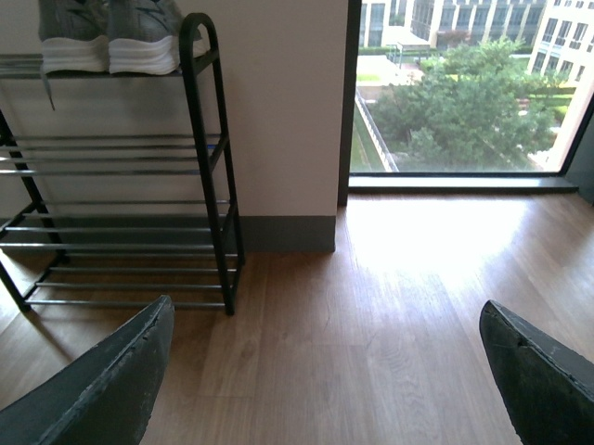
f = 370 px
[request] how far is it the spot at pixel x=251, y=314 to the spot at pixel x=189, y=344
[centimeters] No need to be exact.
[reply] 14
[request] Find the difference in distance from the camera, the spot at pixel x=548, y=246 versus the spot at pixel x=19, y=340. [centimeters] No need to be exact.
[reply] 24
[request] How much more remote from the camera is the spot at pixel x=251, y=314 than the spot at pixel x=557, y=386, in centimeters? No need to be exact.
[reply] 71
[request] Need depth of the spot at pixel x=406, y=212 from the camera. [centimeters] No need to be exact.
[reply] 111
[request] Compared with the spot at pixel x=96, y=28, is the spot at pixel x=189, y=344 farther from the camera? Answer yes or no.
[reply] Yes
